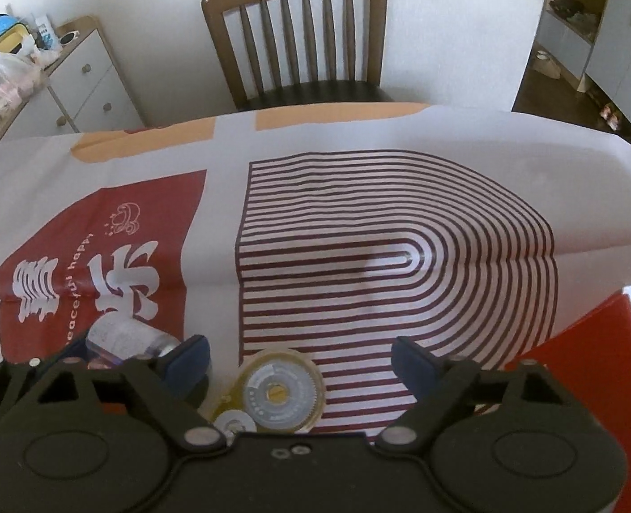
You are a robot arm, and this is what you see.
[INFO] closer to viewer point column 53, row 310 vs point column 213, row 386: point column 213, row 386
[INFO] point column 224, row 202 depth: 23.8 cm
[INFO] point column 484, row 55 depth value: 80.2 cm
[INFO] point column 95, row 350 depth value: 14.7 cm
[INFO] depth at point column 551, row 192: 22.6 cm
[INFO] point column 499, row 426 distance from lens: 5.4 cm
